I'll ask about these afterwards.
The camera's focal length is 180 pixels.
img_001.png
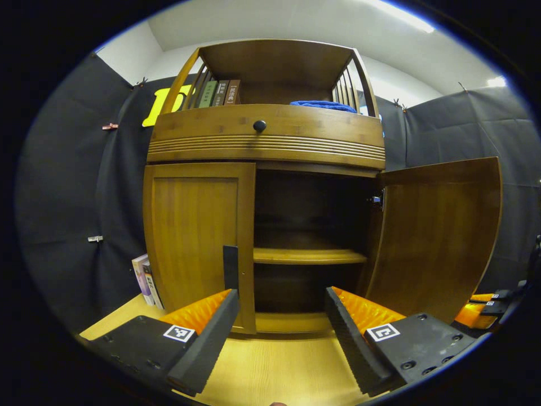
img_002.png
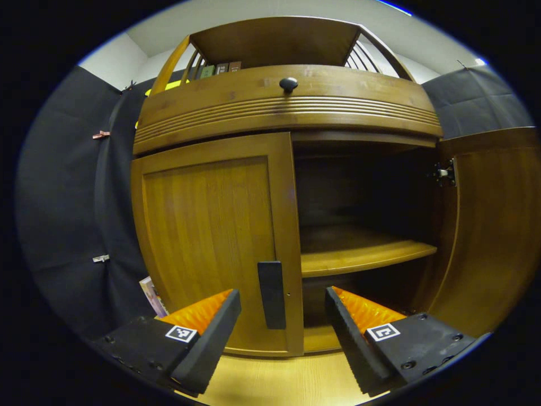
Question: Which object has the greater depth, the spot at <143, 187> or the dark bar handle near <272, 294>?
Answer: The spot at <143, 187>

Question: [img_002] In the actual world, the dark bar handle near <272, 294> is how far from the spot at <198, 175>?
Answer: Approx. 8.7 inches

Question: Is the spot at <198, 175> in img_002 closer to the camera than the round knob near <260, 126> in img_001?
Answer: Yes

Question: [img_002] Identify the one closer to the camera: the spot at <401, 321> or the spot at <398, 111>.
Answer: The spot at <401, 321>

